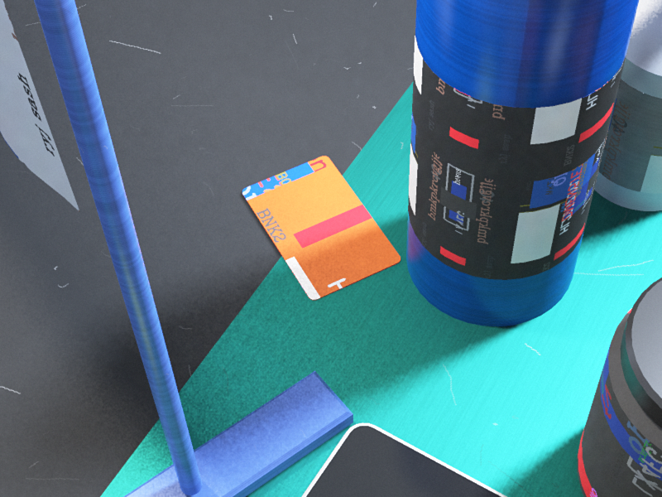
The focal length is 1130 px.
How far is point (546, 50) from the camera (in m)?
0.423
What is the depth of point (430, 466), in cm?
51.4
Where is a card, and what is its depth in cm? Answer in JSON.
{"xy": [320, 227], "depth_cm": 61.0}
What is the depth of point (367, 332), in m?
0.569
